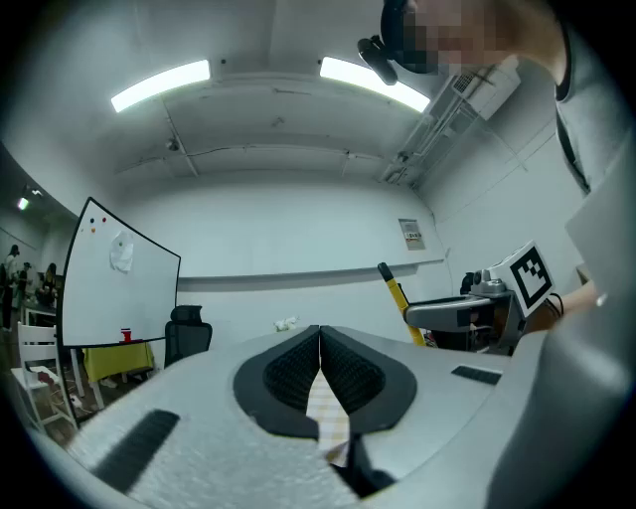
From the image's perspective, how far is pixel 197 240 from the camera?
5.064ft

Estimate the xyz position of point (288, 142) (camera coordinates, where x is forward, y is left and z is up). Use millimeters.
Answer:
(1774, 400, 1510)

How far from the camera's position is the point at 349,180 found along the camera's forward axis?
7.577 ft

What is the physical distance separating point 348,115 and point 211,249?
2471mm

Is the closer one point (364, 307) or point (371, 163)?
point (364, 307)

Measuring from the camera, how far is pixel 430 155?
206.3 cm

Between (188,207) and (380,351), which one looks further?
(188,207)

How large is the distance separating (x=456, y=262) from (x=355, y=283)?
1.771m

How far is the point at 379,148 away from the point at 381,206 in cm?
99.4

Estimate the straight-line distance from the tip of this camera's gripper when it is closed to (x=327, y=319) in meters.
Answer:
1.726

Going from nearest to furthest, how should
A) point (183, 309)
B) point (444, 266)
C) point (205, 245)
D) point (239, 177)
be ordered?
point (183, 309) < point (205, 245) < point (239, 177) < point (444, 266)

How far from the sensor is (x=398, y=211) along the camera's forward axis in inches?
90.10

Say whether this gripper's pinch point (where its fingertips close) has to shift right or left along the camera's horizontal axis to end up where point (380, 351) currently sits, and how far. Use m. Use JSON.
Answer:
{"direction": "right", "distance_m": 0.021}

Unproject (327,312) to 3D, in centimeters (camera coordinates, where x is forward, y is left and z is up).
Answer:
(169.4, -11.3, -71.5)

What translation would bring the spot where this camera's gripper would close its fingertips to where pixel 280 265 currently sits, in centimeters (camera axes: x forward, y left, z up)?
(152.7, 42.1, -10.0)

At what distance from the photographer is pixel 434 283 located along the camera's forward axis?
201.0 cm

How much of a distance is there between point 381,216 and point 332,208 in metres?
0.781

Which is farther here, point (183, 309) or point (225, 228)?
point (225, 228)

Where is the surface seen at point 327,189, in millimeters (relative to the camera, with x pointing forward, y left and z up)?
(2148, -144, 946)

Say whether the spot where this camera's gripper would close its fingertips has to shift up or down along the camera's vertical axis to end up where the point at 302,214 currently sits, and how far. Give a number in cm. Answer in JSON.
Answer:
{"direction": "up", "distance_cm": 55.2}

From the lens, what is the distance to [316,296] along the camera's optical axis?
5.699 ft

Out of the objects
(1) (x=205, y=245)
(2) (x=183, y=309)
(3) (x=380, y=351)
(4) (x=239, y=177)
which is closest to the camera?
(3) (x=380, y=351)

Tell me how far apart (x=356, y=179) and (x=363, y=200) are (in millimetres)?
455

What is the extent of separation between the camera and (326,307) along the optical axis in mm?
1713

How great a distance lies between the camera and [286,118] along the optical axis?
1575 millimetres

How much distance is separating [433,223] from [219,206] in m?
3.534

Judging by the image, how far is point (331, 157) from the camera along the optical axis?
2.040 m
